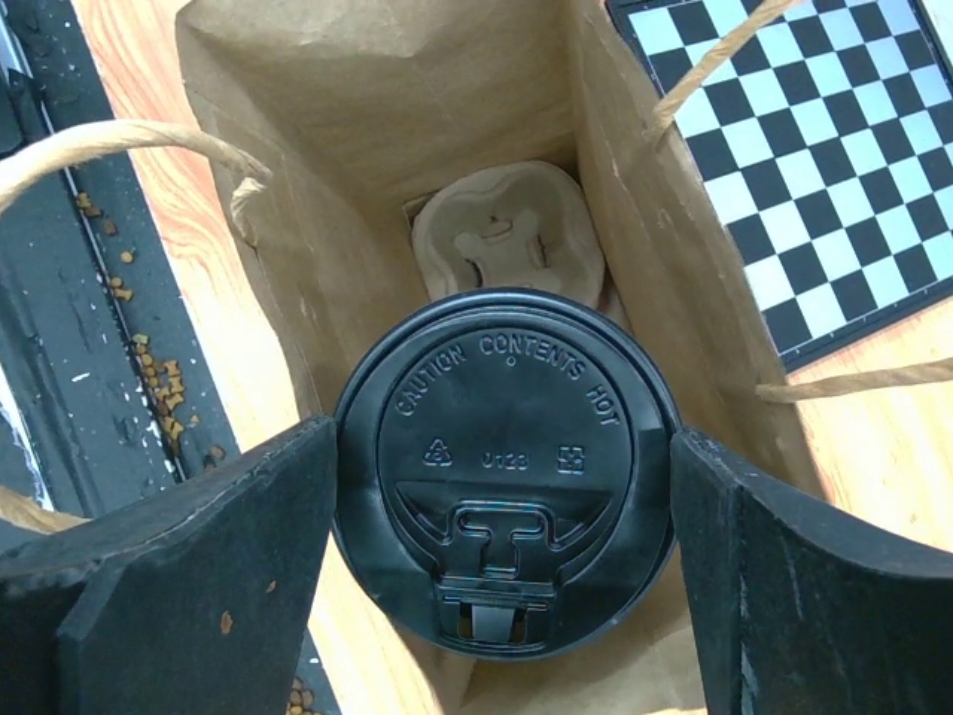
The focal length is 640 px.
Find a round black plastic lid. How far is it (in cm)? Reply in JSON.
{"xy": [510, 420], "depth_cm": 14.3}
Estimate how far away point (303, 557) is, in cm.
12.2
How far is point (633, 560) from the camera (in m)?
0.139
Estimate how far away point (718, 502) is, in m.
0.103
